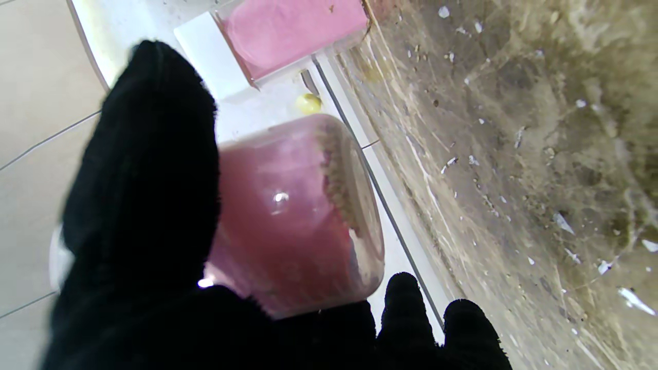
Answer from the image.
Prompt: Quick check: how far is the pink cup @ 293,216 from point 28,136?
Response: 65.3 centimetres

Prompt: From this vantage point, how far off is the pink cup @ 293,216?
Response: 8.5 centimetres

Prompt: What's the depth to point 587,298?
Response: 12.9 centimetres

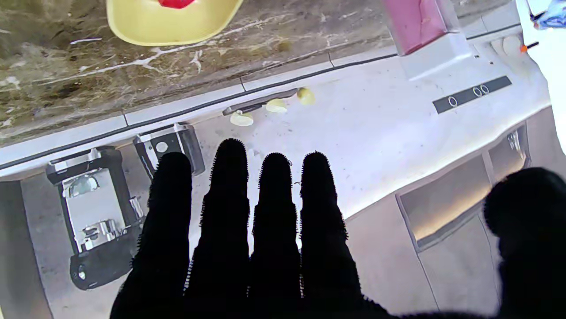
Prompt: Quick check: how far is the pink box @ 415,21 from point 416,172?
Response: 41.4 centimetres

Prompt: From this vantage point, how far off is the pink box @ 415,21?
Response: 28.0 centimetres

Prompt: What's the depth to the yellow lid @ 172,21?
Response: 20.5 centimetres

